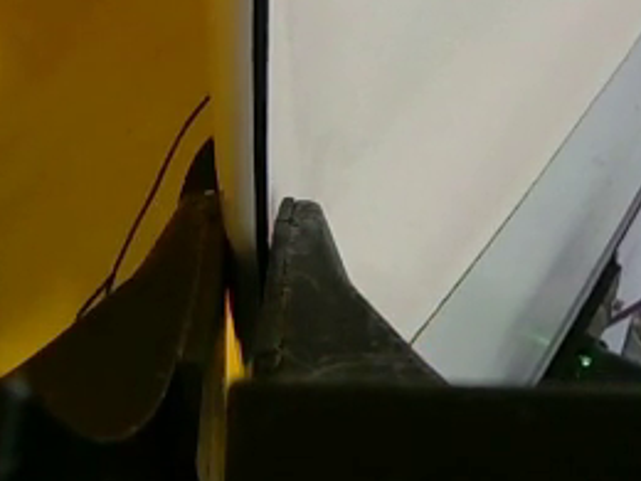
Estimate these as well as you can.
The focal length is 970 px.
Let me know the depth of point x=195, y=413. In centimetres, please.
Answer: About 8.6 cm
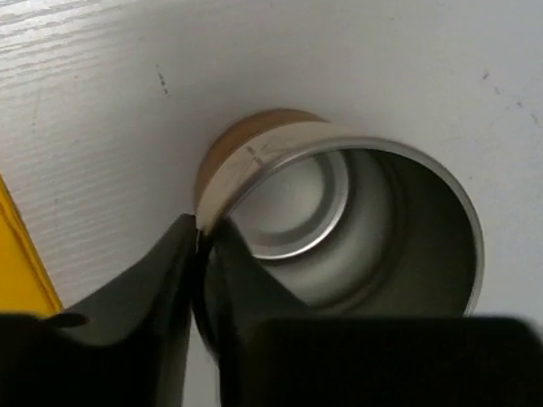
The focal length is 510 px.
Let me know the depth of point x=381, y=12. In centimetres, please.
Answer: About 20.3 cm
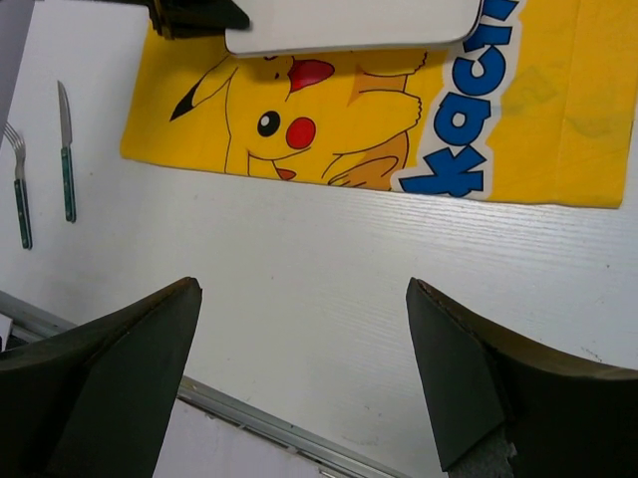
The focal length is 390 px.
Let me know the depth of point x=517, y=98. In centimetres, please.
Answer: About 32.7 cm
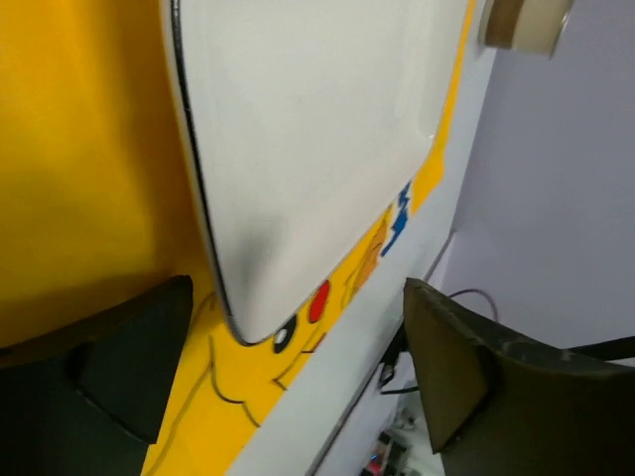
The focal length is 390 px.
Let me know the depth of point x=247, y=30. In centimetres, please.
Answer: About 13.4 cm
